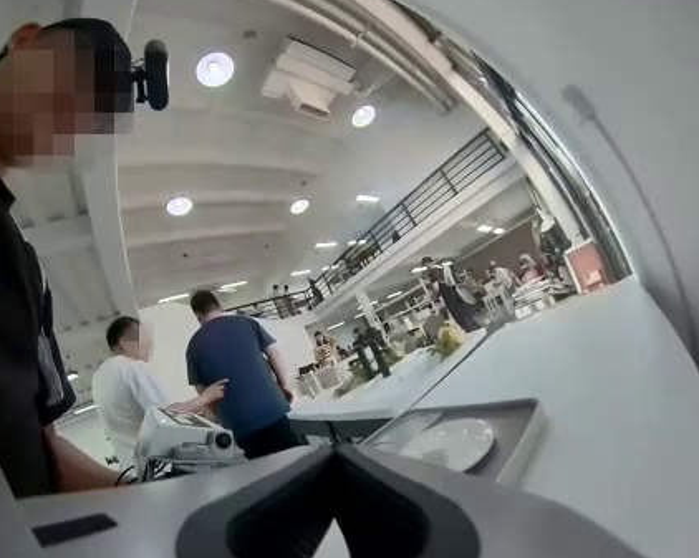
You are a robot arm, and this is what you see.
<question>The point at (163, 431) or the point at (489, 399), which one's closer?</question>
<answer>The point at (163, 431).</answer>
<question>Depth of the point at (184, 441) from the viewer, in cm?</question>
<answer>~18cm.</answer>
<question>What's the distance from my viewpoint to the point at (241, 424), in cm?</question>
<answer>~130cm.</answer>
